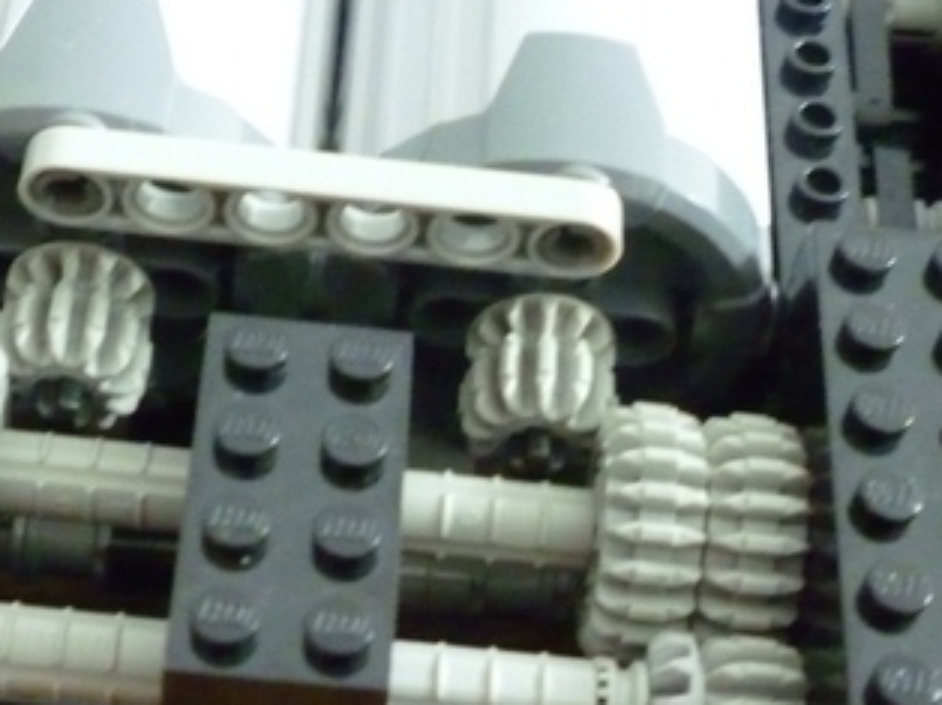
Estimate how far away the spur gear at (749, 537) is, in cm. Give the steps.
Edges: (758, 416), (753, 634)
Real size ≈ 1.8 cm
Size in pixels = √((758 - 753)² + (634 - 416)²) = 218 px
Focal length ≈ 2010 px
Distance from the camera = focal length × real size / size in pixels = 2010 × 1.8 / 218 = 16.6 cm
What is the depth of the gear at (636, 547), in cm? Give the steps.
Edges: (655, 403), (627, 659)
Real size ≈ 2.1 cm
Size in pixels = √((655 - 627)² + (659 - 403)²) = 258 px
Distance from the camera = focal length × real size / size in pixels = 2010 × 2.1 / 258 = 16.4 cm
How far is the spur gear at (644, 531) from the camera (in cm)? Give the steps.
Edges: (655, 403), (627, 659)
Real size ≈ 2.1 cm
Size in pixels = √((655 - 627)² + (659 - 403)²) = 258 px
Distance from the camera = focal length × real size / size in pixels = 2010 × 2.1 / 258 = 16.4 cm
